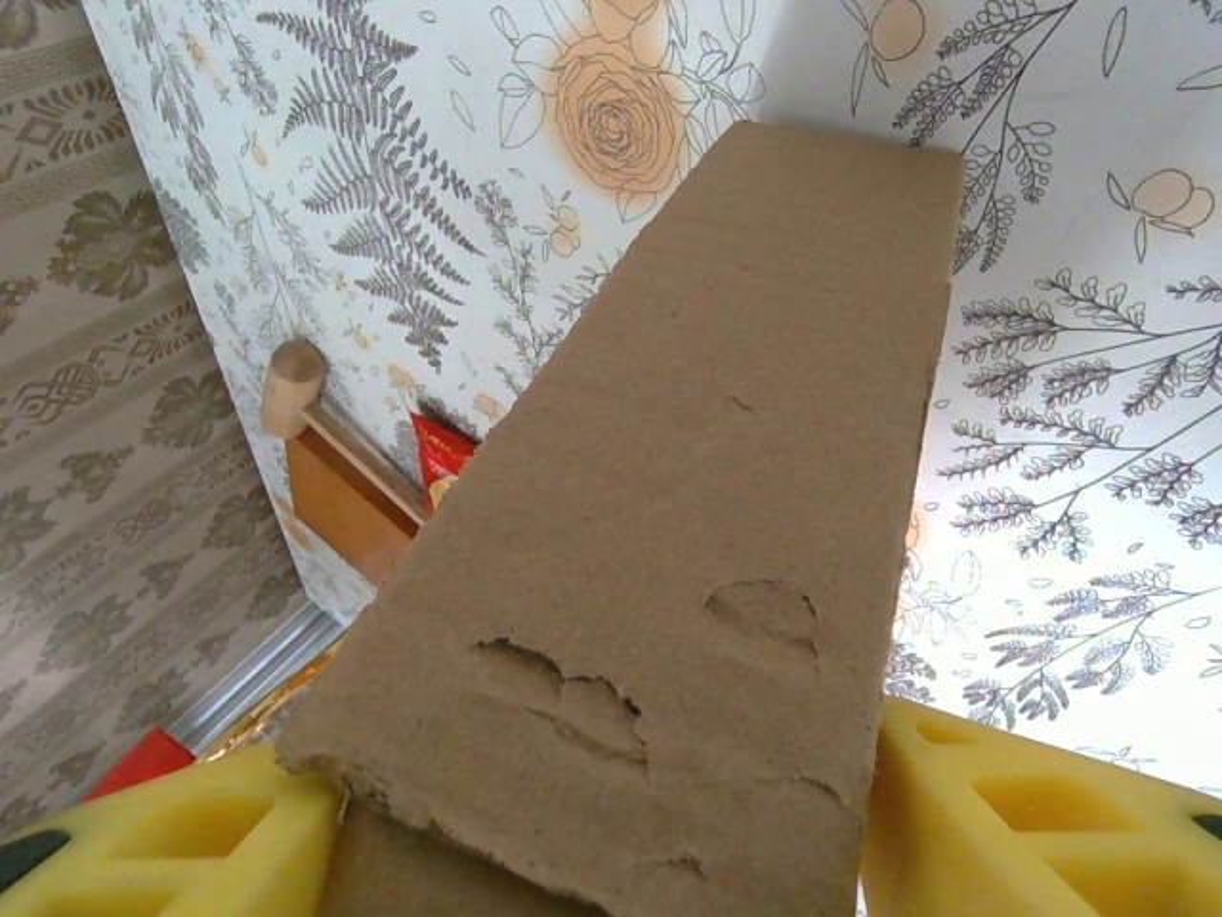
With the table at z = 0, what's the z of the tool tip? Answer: The drop is 5.4 inches.
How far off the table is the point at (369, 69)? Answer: Its height is 0.0 inches.
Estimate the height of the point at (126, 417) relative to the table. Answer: It's 2.4 inches up.
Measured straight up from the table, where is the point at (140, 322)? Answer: It's 1.1 inches up.
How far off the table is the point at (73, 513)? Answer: It's 4.5 inches up.
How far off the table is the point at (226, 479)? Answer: Its height is 0.7 inches.
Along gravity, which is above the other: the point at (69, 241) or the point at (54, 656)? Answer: The point at (54, 656) is higher.
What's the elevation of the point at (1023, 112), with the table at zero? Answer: It's 0.0 inches up.
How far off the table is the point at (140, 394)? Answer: It's 1.8 inches up.
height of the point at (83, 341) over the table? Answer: It's 2.4 inches up.
